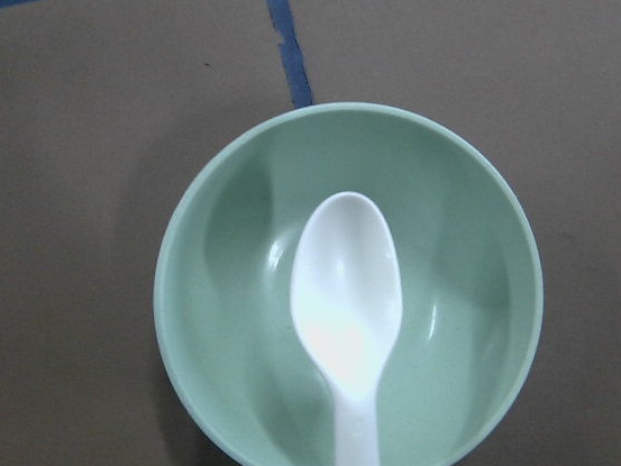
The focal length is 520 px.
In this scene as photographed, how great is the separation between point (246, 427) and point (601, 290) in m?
0.174

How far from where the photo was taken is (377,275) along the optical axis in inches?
7.60

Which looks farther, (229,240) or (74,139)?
(74,139)

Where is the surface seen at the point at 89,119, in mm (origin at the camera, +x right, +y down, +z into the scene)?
(-96, -49, 229)

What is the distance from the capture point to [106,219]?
0.228m

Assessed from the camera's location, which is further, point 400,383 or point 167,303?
point 400,383

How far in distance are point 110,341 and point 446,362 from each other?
0.471 feet

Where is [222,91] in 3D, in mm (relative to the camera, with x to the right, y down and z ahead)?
(-39, -63, 233)

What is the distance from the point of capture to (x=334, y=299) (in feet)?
0.625

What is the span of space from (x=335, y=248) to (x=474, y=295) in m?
0.061

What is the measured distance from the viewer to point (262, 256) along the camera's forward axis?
0.738 feet

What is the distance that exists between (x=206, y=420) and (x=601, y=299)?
187 mm

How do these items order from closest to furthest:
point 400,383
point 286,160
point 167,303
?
point 167,303 < point 286,160 < point 400,383

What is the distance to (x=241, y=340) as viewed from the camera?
21.6cm

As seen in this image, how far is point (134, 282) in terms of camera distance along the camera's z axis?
0.748ft

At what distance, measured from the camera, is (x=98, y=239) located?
228 mm

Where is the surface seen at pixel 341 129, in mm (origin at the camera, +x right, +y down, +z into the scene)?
(11, -37, 190)

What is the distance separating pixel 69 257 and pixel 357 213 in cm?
12.6

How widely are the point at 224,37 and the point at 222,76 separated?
17 millimetres

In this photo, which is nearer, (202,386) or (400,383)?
(202,386)

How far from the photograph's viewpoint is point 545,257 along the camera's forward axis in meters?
0.241

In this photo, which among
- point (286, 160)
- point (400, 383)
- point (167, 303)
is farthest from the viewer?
point (400, 383)

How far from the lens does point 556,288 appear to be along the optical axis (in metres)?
0.241
